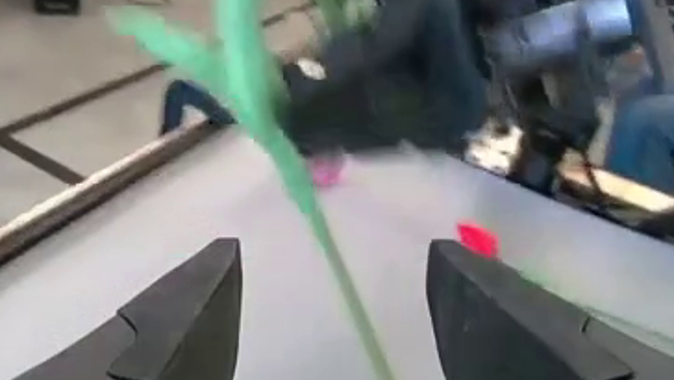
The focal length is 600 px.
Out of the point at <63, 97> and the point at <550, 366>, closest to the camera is the point at <550, 366>.
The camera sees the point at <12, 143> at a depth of 2099 mm.
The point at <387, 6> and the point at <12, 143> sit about 2244 mm from each other.
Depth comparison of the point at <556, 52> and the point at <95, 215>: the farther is the point at <95, 215>.
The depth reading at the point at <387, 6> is 214 mm.
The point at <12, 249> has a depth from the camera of 483 mm.
